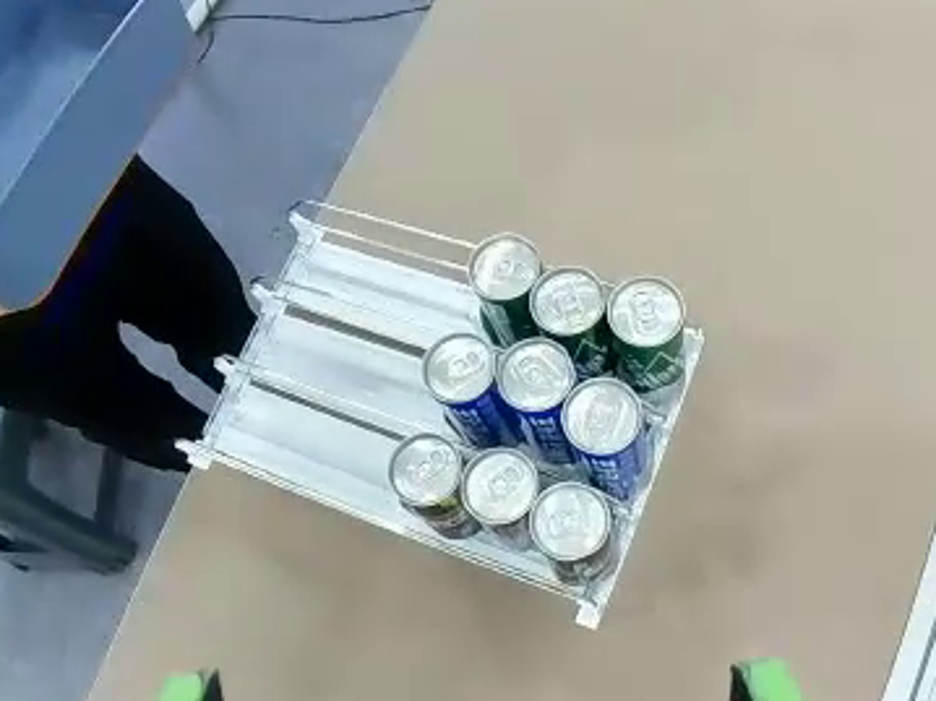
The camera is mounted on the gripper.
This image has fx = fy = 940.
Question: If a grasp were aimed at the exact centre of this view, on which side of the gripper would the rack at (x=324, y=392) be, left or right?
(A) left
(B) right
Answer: (A) left

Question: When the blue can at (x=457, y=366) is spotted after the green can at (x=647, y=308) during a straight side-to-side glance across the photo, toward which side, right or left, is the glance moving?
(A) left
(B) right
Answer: (A) left

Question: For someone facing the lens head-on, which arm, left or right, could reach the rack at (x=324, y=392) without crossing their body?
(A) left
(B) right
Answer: (B) right

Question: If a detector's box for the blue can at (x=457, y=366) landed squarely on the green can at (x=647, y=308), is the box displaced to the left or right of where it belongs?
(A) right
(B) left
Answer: (A) right

